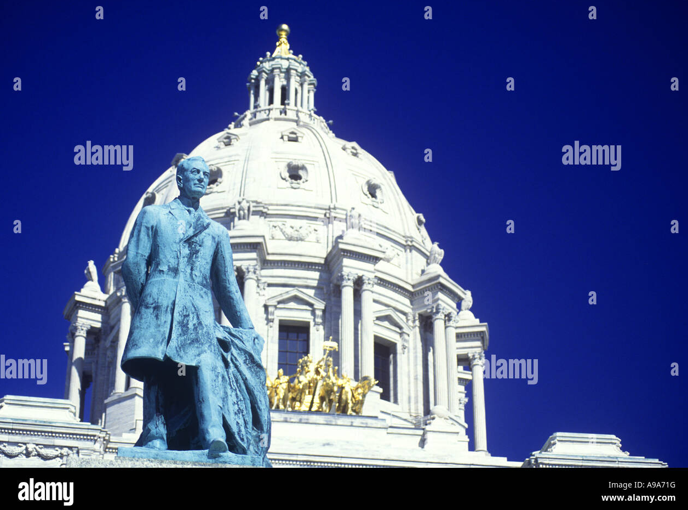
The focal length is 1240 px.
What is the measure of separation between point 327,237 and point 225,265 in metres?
57.6

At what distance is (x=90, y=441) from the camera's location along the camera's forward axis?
139 ft

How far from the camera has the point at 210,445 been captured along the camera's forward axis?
38.8 feet

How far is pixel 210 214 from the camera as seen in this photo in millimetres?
72013

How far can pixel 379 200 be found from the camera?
76239mm

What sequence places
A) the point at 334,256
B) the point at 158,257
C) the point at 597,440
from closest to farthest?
the point at 158,257, the point at 597,440, the point at 334,256

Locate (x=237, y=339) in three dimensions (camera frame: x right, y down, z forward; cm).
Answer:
(-111, 87, 1293)

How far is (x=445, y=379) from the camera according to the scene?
220 ft

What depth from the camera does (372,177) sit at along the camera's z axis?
3043 inches

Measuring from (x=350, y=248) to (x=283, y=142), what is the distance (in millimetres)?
12643

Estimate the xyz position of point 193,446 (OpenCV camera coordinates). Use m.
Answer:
(-1.50, 1.90, 12.40)

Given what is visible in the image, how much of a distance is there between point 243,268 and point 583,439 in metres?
27.6

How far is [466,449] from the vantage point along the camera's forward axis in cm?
5022

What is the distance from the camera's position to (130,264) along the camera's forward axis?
12.8 m

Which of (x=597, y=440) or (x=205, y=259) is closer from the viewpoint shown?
(x=205, y=259)

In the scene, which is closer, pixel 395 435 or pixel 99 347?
pixel 395 435

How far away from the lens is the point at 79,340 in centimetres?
7048

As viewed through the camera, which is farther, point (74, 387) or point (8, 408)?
point (74, 387)

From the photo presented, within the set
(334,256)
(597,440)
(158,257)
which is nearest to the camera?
(158,257)

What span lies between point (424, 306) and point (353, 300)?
18.2 ft

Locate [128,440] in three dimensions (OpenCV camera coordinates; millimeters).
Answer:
(-8232, 7060, 47532)

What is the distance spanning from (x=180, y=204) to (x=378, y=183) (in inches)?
2501

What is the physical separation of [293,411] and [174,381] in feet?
124
